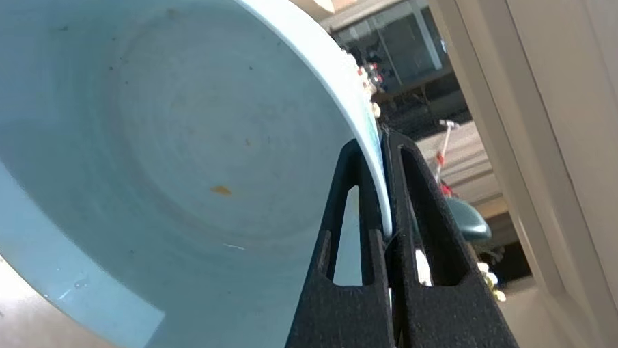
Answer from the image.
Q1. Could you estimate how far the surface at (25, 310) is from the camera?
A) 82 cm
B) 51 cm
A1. A)

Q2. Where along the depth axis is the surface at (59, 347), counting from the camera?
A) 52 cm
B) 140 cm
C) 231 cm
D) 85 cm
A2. D)

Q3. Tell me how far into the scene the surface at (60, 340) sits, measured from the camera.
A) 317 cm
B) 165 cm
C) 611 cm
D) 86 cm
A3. D)

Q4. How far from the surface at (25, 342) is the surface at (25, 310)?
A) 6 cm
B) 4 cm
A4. A)

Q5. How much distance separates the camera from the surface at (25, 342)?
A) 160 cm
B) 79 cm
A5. B)

